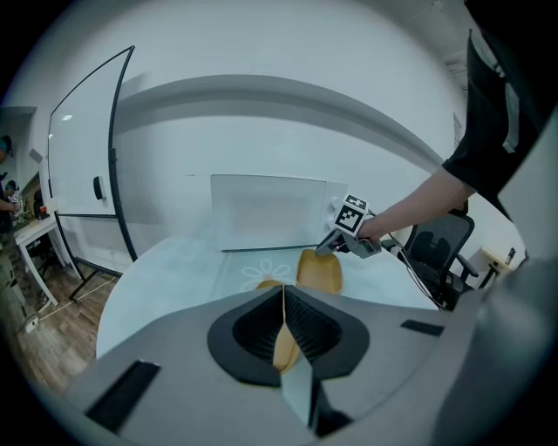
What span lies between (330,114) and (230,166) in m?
0.673

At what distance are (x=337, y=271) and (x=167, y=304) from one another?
0.436m

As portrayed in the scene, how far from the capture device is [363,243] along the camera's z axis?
30.8cm

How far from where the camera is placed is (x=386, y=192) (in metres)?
0.878

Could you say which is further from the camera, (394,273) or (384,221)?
(394,273)

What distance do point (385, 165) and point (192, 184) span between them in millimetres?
1340

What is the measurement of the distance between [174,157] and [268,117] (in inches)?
23.30

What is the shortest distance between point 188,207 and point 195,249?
17.98 inches

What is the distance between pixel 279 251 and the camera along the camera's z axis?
1.544 feet

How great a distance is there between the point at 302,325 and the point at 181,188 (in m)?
0.911

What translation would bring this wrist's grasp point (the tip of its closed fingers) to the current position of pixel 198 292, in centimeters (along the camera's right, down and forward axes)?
(-20.7, 11.6, 15.6)

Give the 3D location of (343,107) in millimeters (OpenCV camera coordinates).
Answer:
(375, -693, 599)

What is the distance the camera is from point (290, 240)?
0.469 metres

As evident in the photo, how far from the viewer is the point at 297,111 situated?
61.5 cm

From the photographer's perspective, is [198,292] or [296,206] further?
[296,206]

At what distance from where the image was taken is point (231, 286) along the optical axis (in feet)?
0.994

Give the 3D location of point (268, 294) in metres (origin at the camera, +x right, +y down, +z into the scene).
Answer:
(-0.009, 0.054, 0.091)

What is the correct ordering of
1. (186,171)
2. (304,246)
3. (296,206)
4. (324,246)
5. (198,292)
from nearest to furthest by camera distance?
(198,292) → (324,246) → (296,206) → (304,246) → (186,171)

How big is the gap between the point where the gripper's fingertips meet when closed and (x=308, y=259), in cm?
32.5

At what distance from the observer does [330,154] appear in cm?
73.0

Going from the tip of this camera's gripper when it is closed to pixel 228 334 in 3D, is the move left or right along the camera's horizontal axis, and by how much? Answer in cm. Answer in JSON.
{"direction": "left", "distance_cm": 3.1}

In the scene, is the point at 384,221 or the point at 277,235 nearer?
the point at 384,221

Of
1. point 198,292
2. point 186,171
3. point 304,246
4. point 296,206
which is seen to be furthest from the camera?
point 186,171

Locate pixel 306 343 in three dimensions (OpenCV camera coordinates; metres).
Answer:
(0.018, 0.085, 0.072)

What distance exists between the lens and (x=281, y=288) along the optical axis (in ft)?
0.329

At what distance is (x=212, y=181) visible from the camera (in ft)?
1.085

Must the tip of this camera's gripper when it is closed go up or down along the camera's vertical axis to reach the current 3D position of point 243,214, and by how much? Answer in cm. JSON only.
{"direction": "up", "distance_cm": 7.7}
